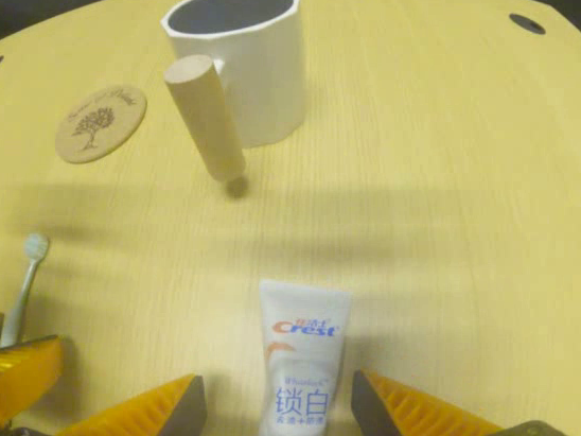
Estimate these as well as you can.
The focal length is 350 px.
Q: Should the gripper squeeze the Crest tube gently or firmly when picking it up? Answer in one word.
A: Gently
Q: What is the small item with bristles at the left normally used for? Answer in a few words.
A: Brushing teeth
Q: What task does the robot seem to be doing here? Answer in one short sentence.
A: The gripper seems to be about to pick up the tube of toothpaste.
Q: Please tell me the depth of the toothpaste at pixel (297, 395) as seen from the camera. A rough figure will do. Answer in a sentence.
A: The camera sees the toothpaste at pixel (297, 395) at a depth of 13 centimeters.
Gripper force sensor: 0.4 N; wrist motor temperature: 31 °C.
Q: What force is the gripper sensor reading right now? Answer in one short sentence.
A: The gripper force sensor is reading 0.4 N.
